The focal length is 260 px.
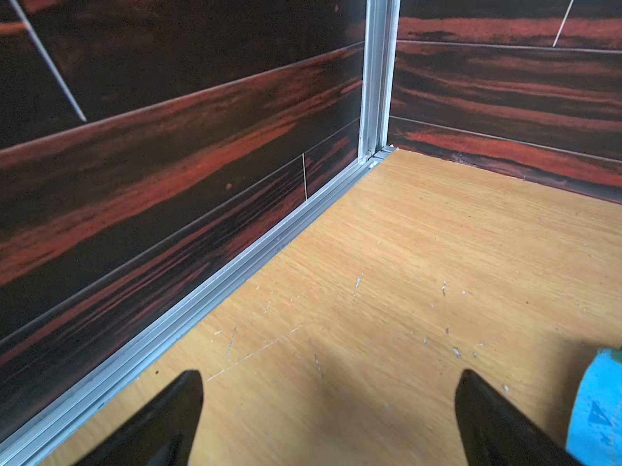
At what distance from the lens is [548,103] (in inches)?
13.29

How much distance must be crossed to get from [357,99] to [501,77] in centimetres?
21.7

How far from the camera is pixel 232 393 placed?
20.2 centimetres

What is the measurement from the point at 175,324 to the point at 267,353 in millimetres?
136

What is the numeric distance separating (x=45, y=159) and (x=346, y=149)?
0.413m

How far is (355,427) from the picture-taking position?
0.177 meters

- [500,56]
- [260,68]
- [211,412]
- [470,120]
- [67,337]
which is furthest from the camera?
[470,120]

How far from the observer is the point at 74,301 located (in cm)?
23.8

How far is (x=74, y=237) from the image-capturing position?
22.1 cm

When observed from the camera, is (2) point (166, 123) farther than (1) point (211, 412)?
Yes

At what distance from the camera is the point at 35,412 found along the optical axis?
24.5cm

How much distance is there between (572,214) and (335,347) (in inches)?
13.49

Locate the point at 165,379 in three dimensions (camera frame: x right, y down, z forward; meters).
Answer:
(-0.117, 0.110, 0.215)

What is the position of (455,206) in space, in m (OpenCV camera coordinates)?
(0.196, -0.033, 0.343)

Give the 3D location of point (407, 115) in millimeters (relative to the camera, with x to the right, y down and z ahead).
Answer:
(180, -202, 474)

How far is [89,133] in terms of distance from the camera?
20.7 cm

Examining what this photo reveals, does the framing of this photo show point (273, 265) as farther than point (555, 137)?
No

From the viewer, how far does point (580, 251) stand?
0.269m

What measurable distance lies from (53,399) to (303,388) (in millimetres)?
241

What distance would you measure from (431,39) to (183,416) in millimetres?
504

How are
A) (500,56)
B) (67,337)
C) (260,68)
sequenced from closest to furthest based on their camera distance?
(67,337) → (260,68) → (500,56)

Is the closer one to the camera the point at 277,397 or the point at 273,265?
the point at 277,397

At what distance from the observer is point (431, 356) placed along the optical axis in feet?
0.675
